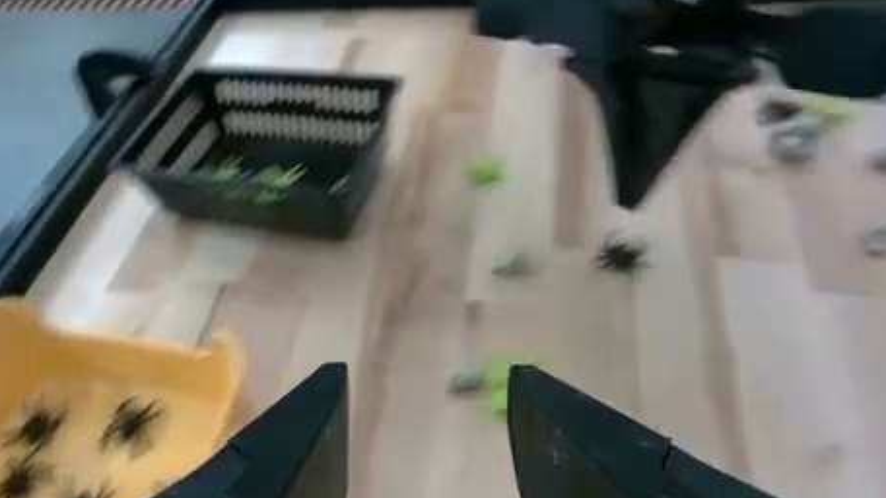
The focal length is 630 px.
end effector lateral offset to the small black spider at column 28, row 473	left 0.178 meters
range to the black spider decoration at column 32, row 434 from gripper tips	0.283 meters
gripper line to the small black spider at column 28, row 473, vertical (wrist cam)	down 0.136 meters
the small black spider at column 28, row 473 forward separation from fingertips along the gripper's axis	0.157 meters
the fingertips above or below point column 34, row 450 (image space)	above
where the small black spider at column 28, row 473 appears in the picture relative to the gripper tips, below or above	below
